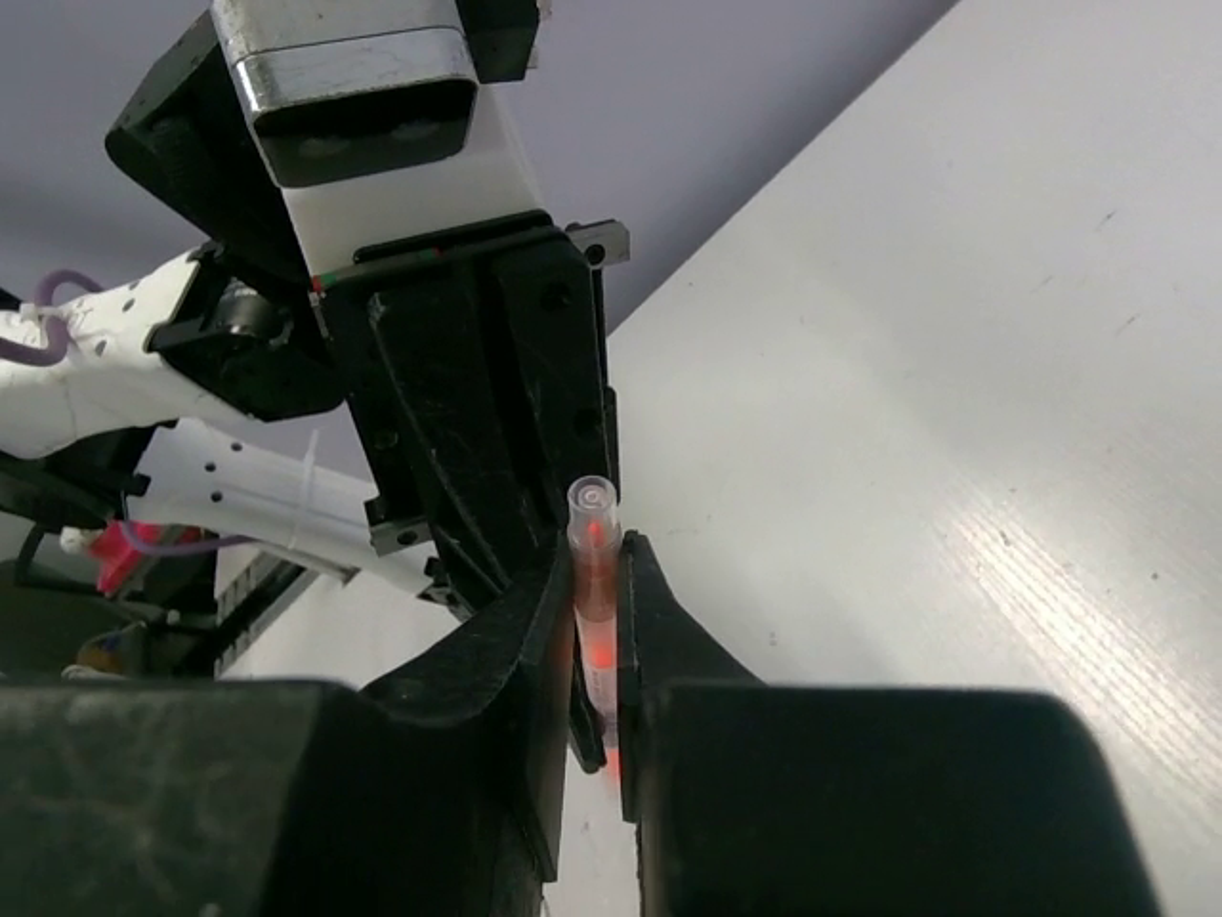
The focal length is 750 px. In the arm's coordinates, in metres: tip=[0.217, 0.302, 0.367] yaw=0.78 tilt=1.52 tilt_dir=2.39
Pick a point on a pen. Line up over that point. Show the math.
Pen: pixel (598, 574)
Spot straight below the gripper: (1037, 820)
Gap right in the image ≈ 0.007 m, after correcting for the viewing angle (in raw pixels, the point is left of the landing spot)
Gap up in the image ≈ -0.011 m, after correcting for the viewing angle (in raw pixels, the point is above the landing spot)
Image right, in the arm's axes = (cos(yaw), sin(yaw)) = (cos(0.78), sin(0.78)) = (0.711, 0.703)
Image up, in the arm's axes = (-sin(yaw), cos(yaw)) = (-0.703, 0.711)
Move = gap right · image right + gap up · image up = 0.007 · (0.711, 0.703) + (-0.011) · (-0.703, 0.711) = (0.013, -0.003) m
New position = tip + move = (0.217, 0.302) + (0.013, -0.003) = (0.230, 0.299) m
Distance to move = √(0.013² + (-0.003)²) = 0.013 m
Already lined up (within 0.02 m)? 0.013 < 0.02, so yes
